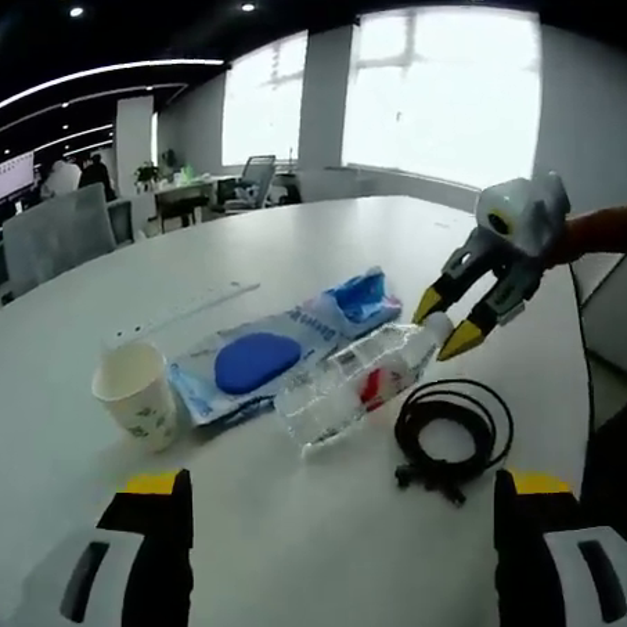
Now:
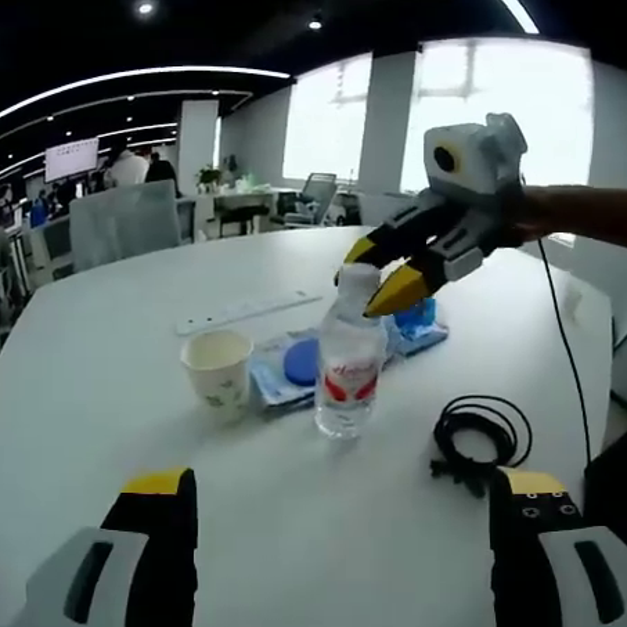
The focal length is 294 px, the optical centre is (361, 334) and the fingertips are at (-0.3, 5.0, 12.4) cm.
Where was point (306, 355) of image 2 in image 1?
[240, 356]
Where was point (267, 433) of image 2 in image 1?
[201, 457]
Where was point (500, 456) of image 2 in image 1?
[478, 450]
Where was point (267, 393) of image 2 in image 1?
[196, 411]
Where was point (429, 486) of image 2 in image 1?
[396, 496]
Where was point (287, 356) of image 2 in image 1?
[218, 361]
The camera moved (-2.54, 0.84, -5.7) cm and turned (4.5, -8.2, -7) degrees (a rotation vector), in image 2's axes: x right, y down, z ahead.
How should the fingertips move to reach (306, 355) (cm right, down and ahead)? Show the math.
In image 1: (240, 356)
Lens distortion: too large to triangulate
Estimated depth ≈ 38.3 cm
Right of the camera = (x - centre x) * depth / focal length = (306 - 361) * 38.3 / 294 = -7.2 cm
Down from the camera = (y - centre y) * depth / focal length = (355 - 334) * 38.3 / 294 = 2.7 cm
Offset = (right, down, depth) - fingertips = (-7.2, 2.7, 38.3) - (-0.3, 5.0, 12.4) = (-6.9, -2.3, 25.9) cm
Is that point where the fingertips would close? no
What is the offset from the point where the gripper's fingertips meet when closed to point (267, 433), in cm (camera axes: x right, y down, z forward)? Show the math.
In image 1: (201, 457)
Lens distortion: too large to triangulate
Estimated depth ≈ 29.2 cm
Right of the camera ≈ -10.0 cm
Down from the camera ≈ 10.7 cm
Offset = (right, down, depth) - fingertips = (-10.0, 10.7, 29.2) - (-0.3, 5.0, 12.4) = (-9.7, 5.7, 16.8) cm
Is that point where the fingertips would close? no
